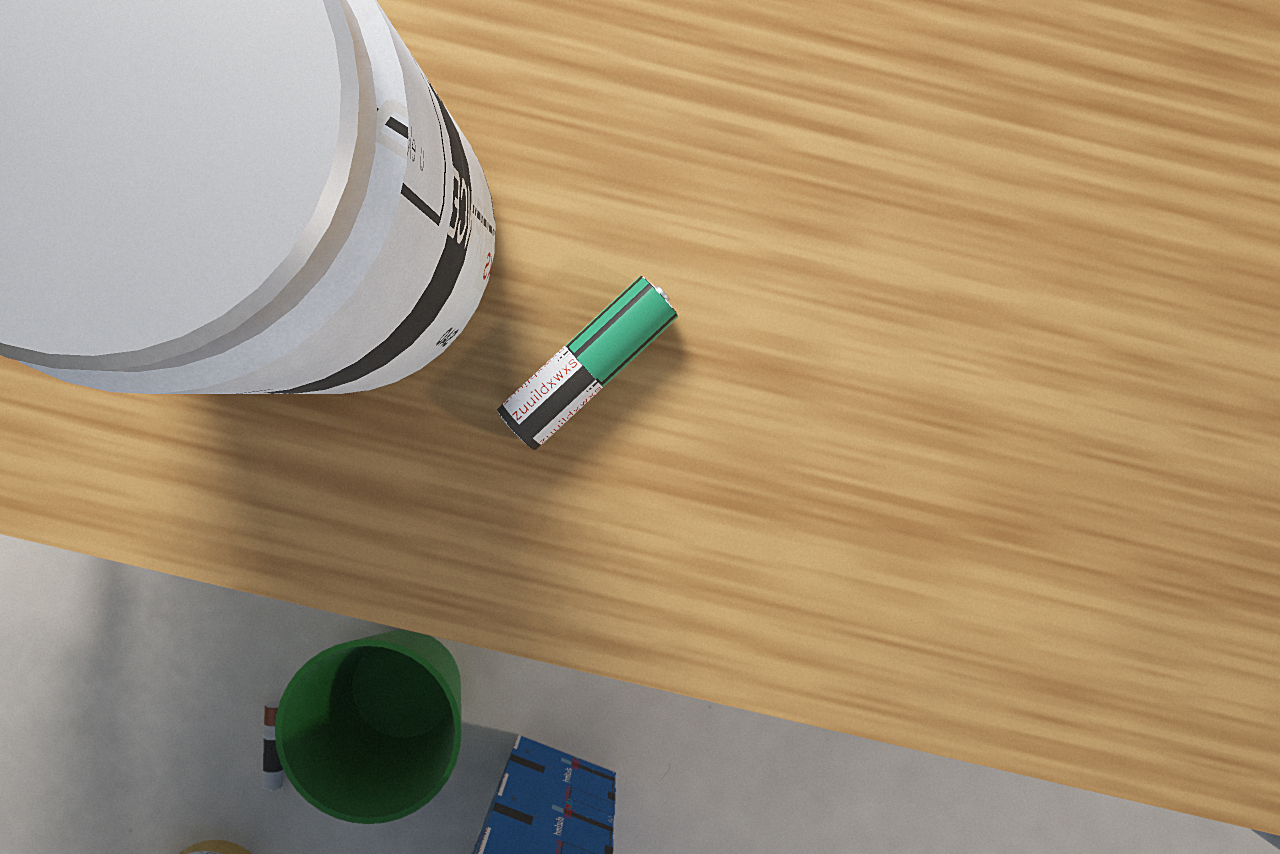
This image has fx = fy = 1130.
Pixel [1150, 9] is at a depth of 29.1 cm.
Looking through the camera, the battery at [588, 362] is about 27.8 cm away.
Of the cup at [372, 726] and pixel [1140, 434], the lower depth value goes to pixel [1140, 434].
